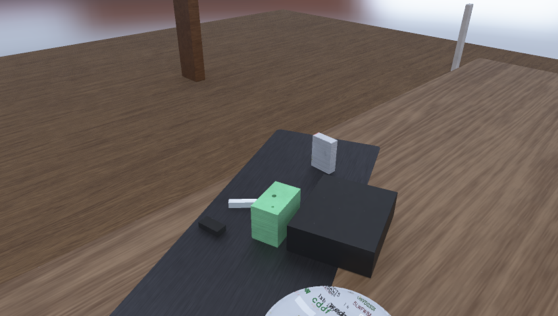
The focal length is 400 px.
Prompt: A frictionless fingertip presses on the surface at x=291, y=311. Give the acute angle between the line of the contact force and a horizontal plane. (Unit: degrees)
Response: 68

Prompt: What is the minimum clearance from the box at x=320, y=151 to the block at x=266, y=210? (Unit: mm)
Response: 159

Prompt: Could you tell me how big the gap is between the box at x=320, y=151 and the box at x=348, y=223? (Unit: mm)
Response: 79

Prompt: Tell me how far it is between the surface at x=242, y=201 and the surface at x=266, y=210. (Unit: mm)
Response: 115

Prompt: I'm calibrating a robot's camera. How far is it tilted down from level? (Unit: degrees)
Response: 30

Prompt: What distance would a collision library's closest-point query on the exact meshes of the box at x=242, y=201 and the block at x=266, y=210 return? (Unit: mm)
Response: 34

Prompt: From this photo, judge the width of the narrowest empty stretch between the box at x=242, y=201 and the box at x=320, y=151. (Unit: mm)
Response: 172

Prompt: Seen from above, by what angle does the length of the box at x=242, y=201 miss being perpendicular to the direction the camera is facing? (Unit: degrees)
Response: 2

